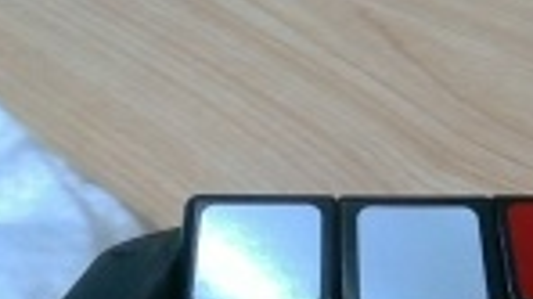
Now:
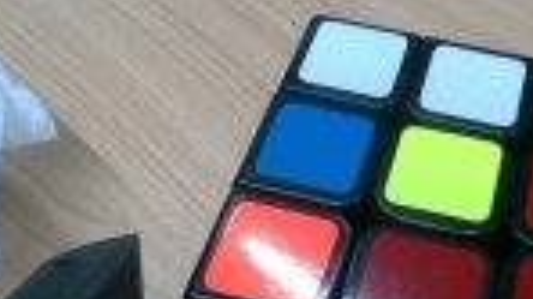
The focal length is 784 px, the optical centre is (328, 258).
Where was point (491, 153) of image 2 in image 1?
moved
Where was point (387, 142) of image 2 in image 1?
moved
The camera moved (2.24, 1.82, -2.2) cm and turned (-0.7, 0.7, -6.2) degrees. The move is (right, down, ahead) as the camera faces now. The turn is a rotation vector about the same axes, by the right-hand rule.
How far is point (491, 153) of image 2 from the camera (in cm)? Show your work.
Same point in image 1: it moved, so can't triangulate
Estimated depth ≈ 10.9 cm
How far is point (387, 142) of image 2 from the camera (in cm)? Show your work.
Same point in image 1: it moved, so can't triangulate
Estimated depth ≈ 11.0 cm
